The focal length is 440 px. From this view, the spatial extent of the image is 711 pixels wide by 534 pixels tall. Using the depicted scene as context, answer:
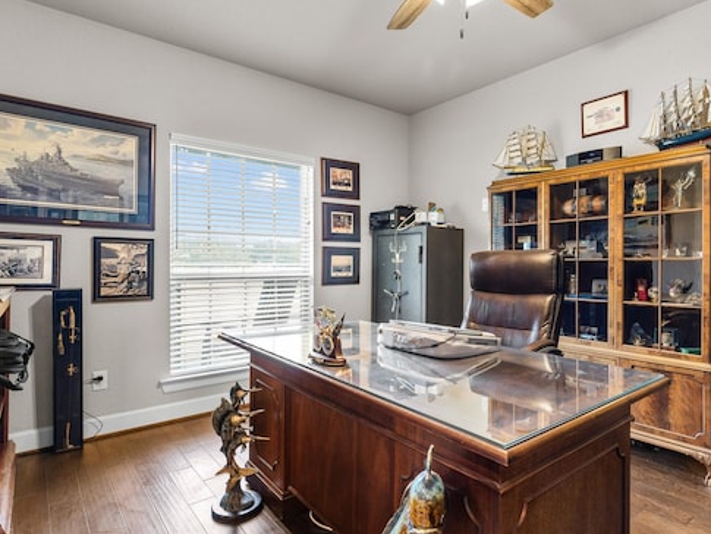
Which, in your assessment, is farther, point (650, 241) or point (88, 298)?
point (88, 298)

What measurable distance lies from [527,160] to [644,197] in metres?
0.93

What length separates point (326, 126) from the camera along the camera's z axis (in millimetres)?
4141

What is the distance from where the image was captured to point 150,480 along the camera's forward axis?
247 cm

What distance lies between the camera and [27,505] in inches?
88.1

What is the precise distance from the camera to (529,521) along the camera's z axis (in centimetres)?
110

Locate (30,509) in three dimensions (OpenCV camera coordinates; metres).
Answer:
(-1.52, 1.14, 2.20)

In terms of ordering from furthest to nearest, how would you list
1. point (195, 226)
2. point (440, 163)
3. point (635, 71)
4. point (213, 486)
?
point (440, 163) > point (195, 226) > point (635, 71) > point (213, 486)

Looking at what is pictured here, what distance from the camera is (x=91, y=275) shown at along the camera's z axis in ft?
10.1

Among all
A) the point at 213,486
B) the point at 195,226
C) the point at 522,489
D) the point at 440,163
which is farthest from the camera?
the point at 440,163

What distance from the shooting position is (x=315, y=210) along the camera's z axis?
4.08m

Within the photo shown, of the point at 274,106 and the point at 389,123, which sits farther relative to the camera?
the point at 389,123

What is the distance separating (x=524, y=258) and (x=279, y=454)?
5.34 feet

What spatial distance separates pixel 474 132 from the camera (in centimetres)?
403

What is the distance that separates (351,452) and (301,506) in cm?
73

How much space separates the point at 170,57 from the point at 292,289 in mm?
2027

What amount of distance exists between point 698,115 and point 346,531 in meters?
2.86

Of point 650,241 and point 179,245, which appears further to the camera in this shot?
point 179,245

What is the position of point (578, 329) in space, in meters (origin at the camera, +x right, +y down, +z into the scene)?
(1.54, 0.43, 2.94)

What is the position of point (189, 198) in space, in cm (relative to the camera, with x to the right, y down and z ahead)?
(-126, -52, 348)

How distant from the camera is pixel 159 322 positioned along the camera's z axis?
10.9ft

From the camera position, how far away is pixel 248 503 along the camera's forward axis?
2.11 metres

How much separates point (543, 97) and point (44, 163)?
11.8 ft
